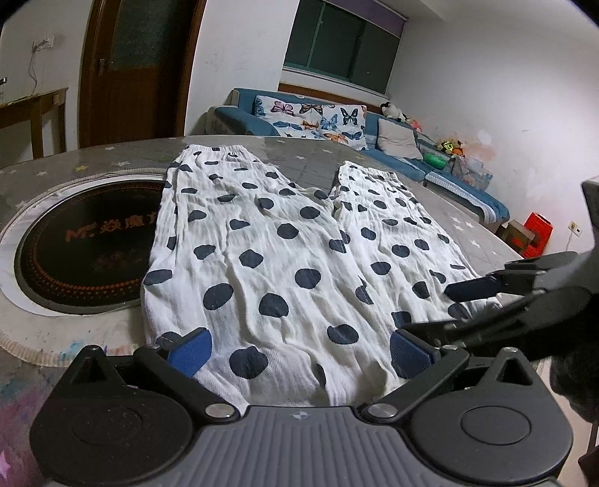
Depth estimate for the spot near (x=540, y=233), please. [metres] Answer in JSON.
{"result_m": 1.78}

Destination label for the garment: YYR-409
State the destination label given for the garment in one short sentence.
The garment's destination label is YYR-409.

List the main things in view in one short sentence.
In view are spotted white trousers on a table, robot grippers, a blue sofa with cushions, a brown door, a window and a wooden side table.

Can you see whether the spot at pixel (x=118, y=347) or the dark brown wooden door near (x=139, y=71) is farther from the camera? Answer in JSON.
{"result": "dark brown wooden door near (x=139, y=71)"}

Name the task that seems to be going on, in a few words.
Folding or laying out trousers

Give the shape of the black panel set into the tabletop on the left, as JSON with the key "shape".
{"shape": "round"}

